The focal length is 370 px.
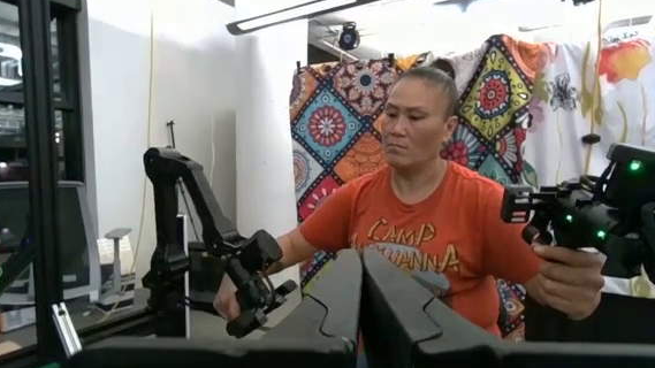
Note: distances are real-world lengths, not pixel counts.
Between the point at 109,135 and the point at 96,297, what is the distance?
1503mm

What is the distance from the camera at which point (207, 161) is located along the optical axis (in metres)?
3.566

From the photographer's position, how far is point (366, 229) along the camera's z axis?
970 millimetres

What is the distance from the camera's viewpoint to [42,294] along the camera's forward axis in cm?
67.5

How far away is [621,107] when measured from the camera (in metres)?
1.424

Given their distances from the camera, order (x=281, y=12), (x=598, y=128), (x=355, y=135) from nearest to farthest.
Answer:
(x=598, y=128), (x=355, y=135), (x=281, y=12)

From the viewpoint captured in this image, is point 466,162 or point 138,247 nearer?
point 466,162

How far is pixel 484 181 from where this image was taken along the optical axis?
0.920m

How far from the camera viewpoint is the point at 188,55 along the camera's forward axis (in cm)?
337.6

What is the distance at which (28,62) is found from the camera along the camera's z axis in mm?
647

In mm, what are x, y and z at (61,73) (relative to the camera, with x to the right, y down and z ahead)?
(-2114, -882, 2964)

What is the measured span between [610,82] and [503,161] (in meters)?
0.476

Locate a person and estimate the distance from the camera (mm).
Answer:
(439, 205), 912 mm

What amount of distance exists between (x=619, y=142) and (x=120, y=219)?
3324 mm

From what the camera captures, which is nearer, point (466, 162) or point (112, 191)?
point (466, 162)

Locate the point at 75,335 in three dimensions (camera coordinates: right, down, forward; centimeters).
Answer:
(-46.8, 28.1, 67.5)

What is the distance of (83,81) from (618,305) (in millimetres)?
3639

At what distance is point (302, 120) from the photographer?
6.649 ft
